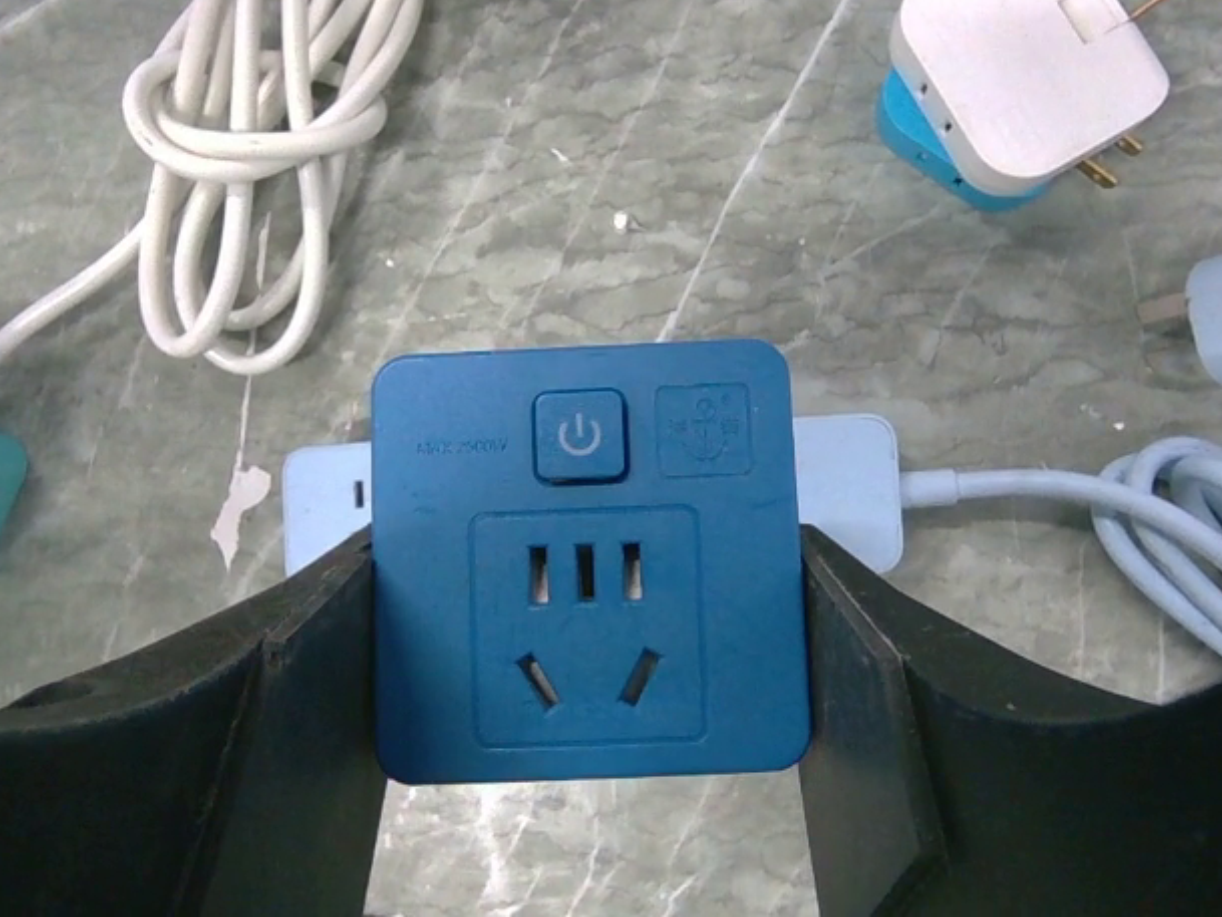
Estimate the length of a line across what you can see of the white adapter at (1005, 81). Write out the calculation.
Real size ≈ 7.3 cm
Edge pixels: (885, 81), (1168, 81)
Size in the image = 1168 - 885 = 283 px
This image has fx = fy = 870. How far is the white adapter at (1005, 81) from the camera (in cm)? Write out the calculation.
Distance = focal length × real size / size in the image = 870 × 7.3 / 283 = 22.4 cm
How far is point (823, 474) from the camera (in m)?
0.237
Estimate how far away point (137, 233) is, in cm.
27.0
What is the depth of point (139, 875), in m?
0.063
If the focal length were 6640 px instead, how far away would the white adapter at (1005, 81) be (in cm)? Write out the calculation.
Distance = focal length × real size / size in the image = 6640 × 7.3 / 283 = 171.3 cm
